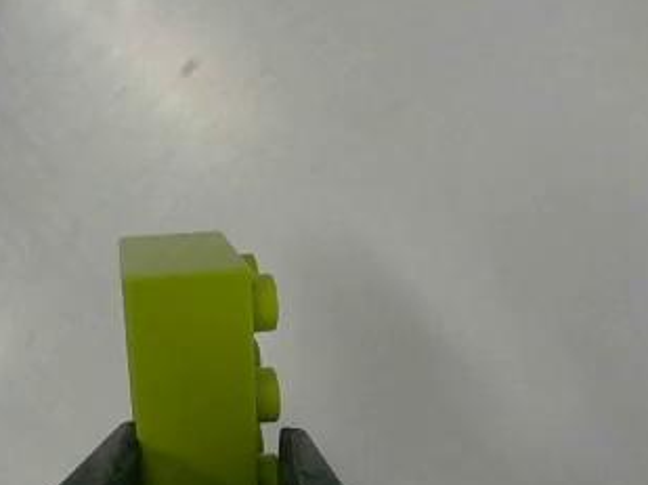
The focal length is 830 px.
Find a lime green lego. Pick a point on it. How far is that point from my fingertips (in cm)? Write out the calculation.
Where the fingertips would meet: pixel (213, 444), depth ≈ 14.9 cm
Lime green lego: pixel (189, 412), depth ≈ 13.3 cm
Ahead = object depth - fingertip depth = 13.3 - 14.9 = -1.6 cm
Right of the fingertips ≈ -0.3 cm
Down from the fingertips ≈ -0.7 cm
Distance = sqrt(ahead^2 + right^2 + down^2) = sqrt((-1.6)^2 + (-0.3)^2 + (-0.7)^2) = 1.8 cm
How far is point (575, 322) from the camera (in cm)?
25.5
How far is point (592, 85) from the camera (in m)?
0.250
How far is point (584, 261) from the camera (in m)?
0.254
